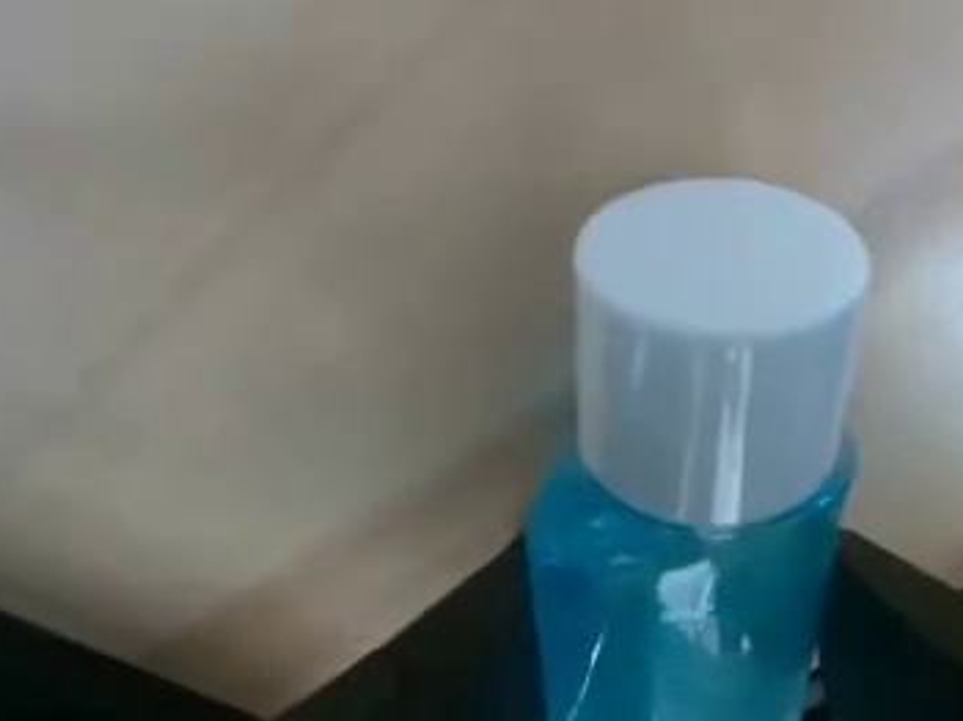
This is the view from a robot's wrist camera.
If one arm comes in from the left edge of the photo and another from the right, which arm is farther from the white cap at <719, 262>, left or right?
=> left
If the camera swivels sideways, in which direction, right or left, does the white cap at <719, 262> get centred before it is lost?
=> right
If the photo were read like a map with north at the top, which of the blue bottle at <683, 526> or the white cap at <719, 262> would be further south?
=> the blue bottle
